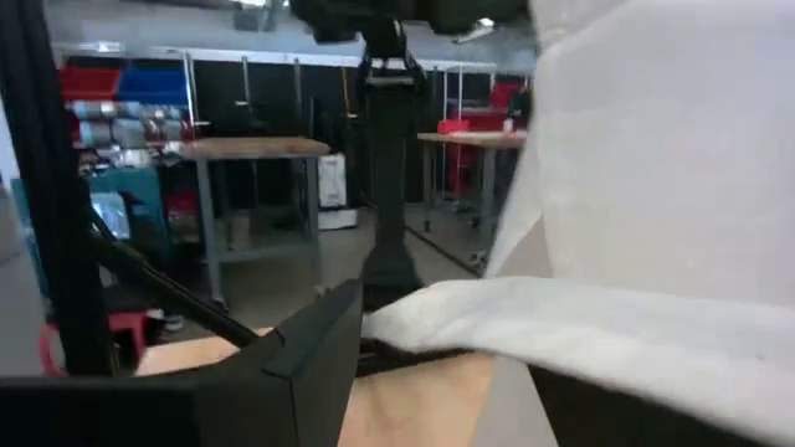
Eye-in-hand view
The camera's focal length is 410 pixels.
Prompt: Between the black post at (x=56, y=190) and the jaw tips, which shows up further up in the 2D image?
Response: The black post at (x=56, y=190)

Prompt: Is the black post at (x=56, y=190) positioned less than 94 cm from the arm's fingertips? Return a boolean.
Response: True

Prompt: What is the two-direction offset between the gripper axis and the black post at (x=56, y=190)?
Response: Left: 34.2 cm; down: 4.6 cm

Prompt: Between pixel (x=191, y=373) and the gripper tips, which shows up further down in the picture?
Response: Pixel (x=191, y=373)

